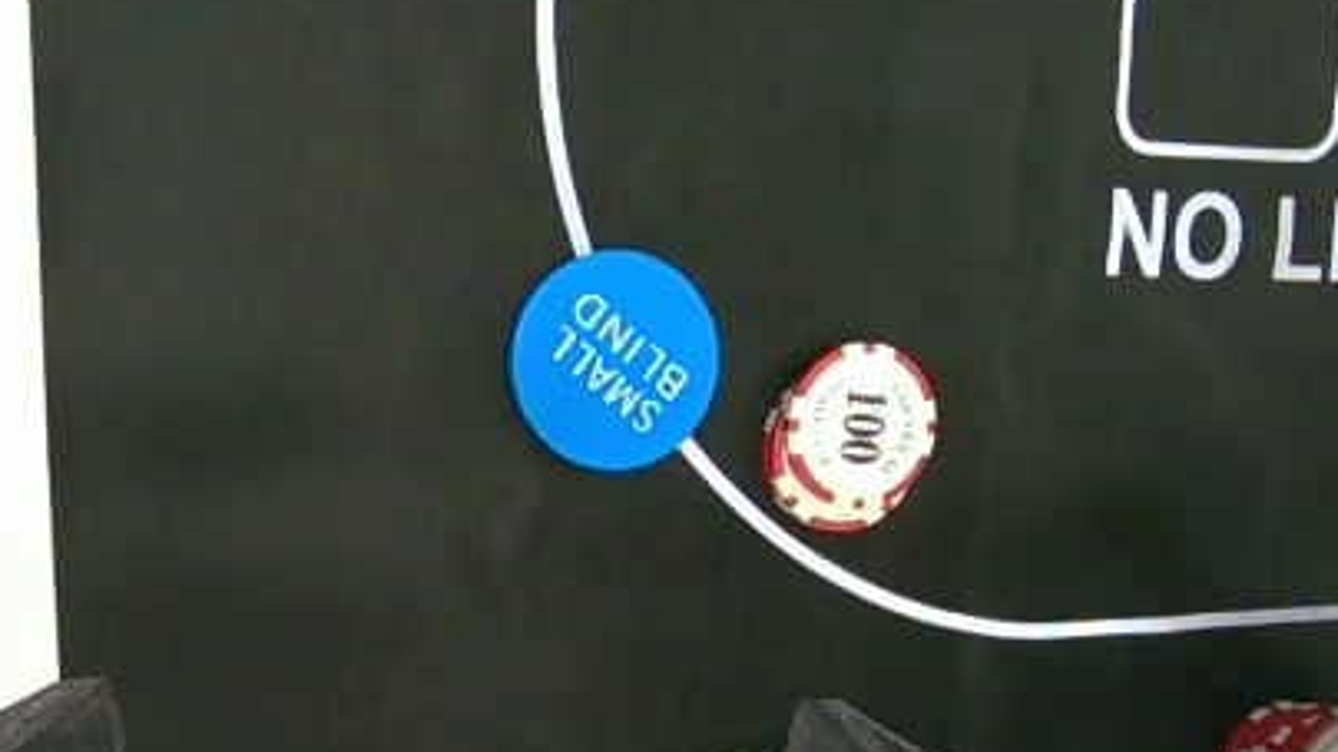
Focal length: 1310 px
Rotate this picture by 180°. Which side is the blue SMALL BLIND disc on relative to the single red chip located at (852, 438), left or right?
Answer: right
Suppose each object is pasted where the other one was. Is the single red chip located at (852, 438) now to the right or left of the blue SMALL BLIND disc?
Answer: left
